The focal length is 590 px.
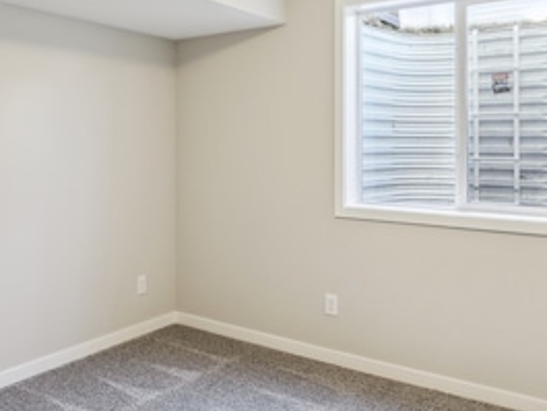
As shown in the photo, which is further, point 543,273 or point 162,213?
point 162,213

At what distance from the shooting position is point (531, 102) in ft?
10.4

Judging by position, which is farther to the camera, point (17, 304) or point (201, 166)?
point (201, 166)

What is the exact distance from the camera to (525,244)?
10.1 ft

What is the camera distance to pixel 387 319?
3.48m

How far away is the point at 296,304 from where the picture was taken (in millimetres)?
3785

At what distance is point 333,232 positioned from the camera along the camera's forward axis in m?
3.61

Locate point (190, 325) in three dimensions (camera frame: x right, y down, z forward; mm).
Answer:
(-600, 824, 4213)

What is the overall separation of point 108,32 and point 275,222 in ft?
5.26

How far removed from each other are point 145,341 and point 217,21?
6.84 feet

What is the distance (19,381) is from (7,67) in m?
1.69

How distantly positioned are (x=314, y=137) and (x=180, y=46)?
124 cm

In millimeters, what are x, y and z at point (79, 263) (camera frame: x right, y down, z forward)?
(-1184, 342, 3513)

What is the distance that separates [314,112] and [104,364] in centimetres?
193

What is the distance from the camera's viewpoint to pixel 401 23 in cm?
355

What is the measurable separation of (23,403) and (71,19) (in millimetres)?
2109

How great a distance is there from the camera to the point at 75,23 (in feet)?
10.9

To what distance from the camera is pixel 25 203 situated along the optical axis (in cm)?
315

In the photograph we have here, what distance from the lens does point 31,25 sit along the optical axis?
3077 millimetres

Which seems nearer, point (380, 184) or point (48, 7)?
point (48, 7)

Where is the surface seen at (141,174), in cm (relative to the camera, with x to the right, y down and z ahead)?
(-90, -22, 392)
